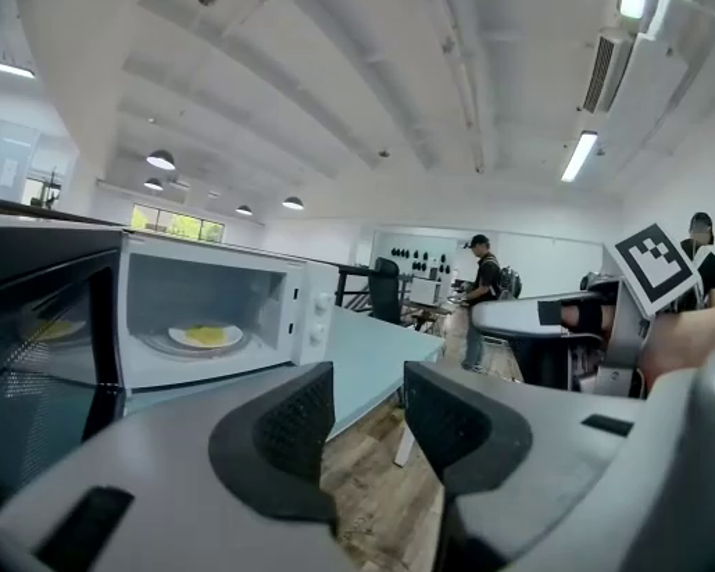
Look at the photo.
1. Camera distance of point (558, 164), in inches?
96.8 in
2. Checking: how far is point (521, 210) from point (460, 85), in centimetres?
285.0 cm
